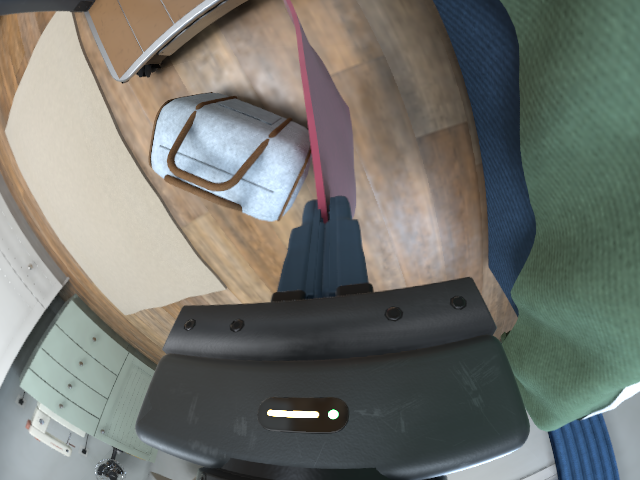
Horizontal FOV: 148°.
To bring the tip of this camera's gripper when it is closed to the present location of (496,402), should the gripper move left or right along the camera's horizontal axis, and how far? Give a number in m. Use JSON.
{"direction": "right", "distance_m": 0.029}

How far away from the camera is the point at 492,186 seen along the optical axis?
1.728 feet

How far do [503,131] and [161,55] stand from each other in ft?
2.459

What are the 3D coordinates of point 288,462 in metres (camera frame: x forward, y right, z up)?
(0.033, -0.006, -0.042)

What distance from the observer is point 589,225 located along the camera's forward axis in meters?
0.164

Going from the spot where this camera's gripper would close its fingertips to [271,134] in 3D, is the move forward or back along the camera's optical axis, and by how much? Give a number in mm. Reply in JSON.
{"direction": "forward", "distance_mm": 210}

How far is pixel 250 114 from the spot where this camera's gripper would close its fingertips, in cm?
34.5

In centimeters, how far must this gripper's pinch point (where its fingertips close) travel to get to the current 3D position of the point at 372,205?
53.2

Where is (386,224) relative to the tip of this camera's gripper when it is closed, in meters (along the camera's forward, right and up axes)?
(0.541, 0.184, 0.031)

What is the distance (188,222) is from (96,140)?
17.65 inches

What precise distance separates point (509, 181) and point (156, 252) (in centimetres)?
110.5

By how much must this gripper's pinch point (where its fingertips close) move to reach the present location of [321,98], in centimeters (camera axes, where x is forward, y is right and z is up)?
(3.8, -0.5, 10.9)

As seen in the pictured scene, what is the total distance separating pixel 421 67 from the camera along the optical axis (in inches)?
17.39

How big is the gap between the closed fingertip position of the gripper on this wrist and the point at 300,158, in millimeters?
252

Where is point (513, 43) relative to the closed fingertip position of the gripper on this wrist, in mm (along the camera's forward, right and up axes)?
(54, 287, 283)

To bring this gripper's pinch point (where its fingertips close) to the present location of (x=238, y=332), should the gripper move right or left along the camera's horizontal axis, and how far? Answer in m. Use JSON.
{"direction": "left", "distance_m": 0.029}

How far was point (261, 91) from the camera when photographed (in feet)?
1.627

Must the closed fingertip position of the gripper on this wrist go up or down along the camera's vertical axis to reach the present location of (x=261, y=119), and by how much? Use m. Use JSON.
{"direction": "up", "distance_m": 0.199}

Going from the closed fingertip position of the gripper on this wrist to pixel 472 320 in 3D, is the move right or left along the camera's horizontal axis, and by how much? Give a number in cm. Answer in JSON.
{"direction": "right", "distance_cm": 3.2}

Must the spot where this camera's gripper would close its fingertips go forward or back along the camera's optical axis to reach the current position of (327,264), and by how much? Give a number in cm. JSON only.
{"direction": "back", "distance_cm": 5.7}
